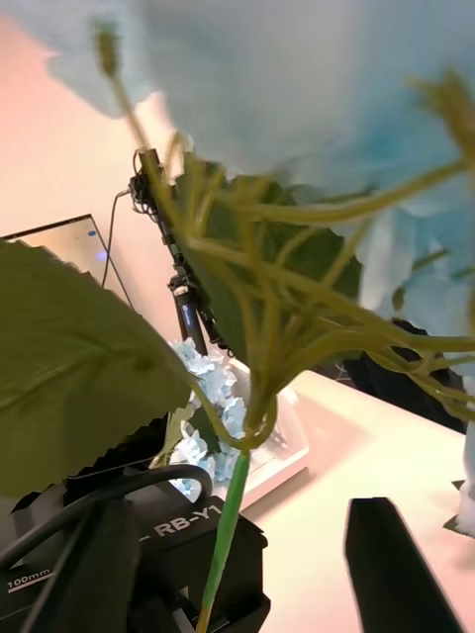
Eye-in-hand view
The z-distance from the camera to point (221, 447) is 25.0 inches.
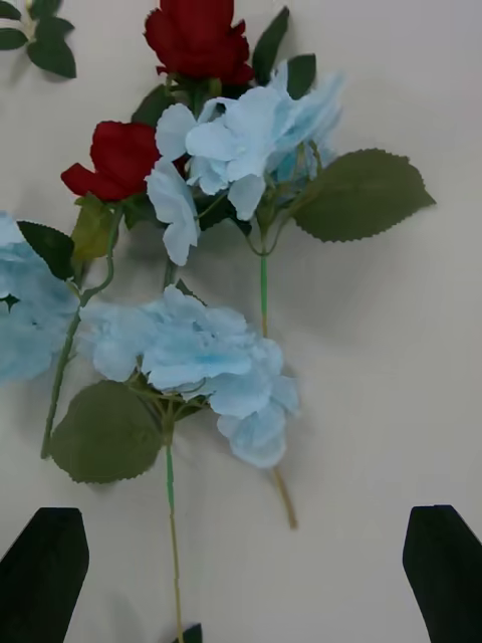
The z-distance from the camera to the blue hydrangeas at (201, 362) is 9.5 inches.
